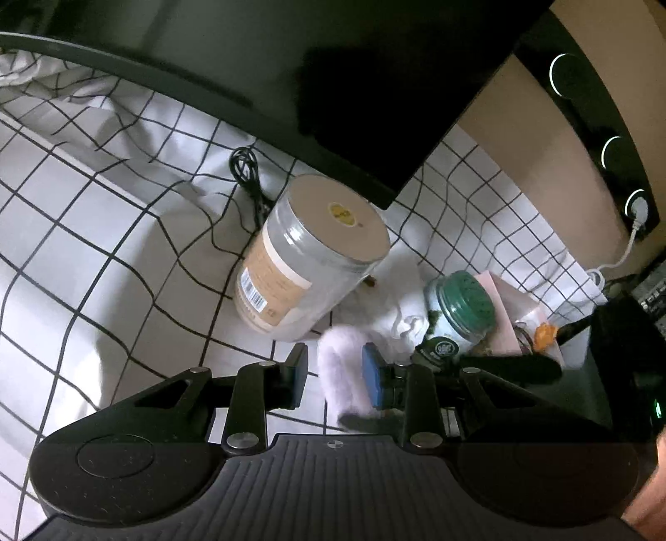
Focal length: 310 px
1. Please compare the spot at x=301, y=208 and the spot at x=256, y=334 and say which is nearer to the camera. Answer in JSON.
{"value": "spot at x=301, y=208"}
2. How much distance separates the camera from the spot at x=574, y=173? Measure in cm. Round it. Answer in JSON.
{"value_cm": 35}
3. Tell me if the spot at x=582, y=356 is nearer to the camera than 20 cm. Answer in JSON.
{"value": false}
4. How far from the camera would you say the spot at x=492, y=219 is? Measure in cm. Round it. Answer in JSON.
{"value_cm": 42}
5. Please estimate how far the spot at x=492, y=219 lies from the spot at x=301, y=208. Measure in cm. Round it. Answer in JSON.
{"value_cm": 36}
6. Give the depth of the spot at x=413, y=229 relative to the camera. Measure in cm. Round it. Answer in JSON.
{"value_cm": 35}
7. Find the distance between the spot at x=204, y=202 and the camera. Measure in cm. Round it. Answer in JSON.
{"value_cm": 22}
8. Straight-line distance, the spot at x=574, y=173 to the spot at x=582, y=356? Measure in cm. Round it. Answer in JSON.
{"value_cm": 35}
